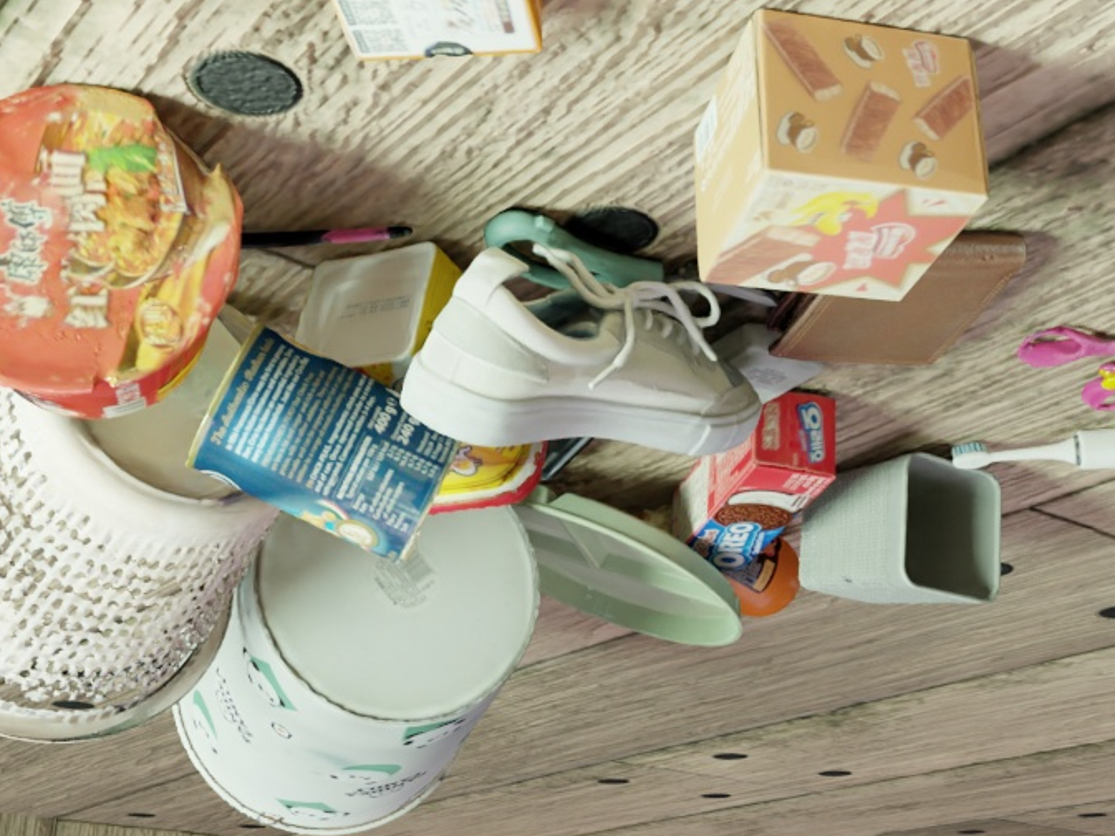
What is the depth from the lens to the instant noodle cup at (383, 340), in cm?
80.2
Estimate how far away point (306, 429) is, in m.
0.677
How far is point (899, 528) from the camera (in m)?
1.000
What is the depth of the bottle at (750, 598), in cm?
114.6
